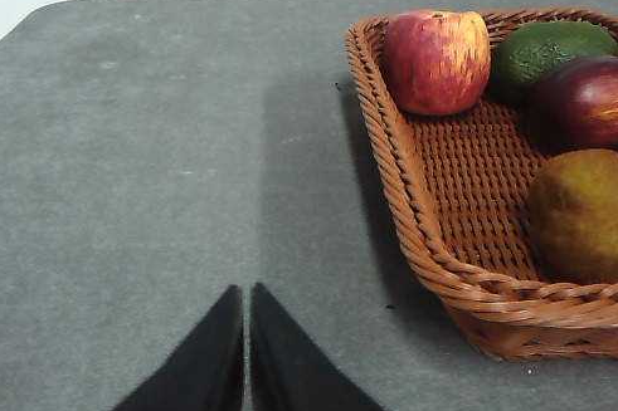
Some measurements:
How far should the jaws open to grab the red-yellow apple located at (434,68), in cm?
About 6.7 centimetres.
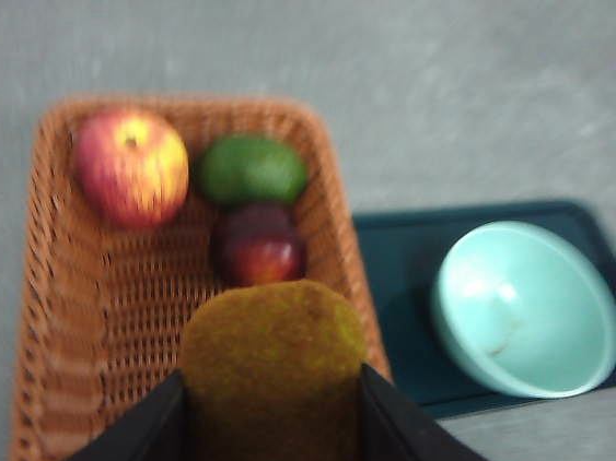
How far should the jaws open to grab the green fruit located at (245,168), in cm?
About 4.7 centimetres.
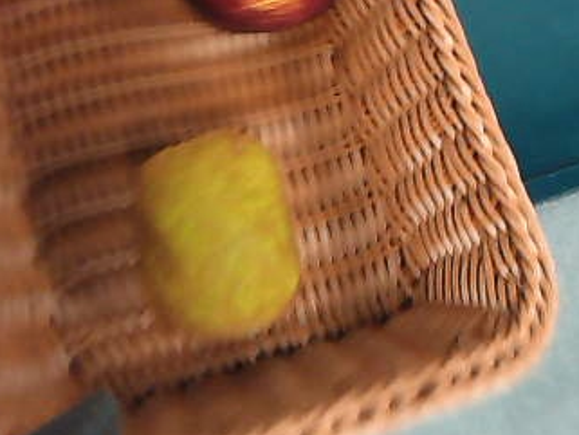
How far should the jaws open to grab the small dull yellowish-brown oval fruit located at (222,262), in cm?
About 4.9 centimetres.
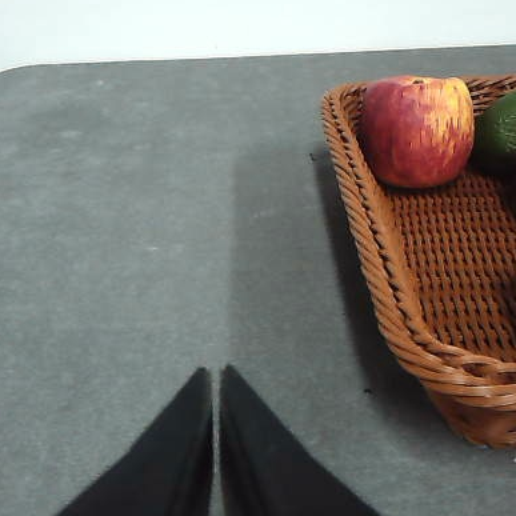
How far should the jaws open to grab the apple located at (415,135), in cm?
About 6.6 centimetres.
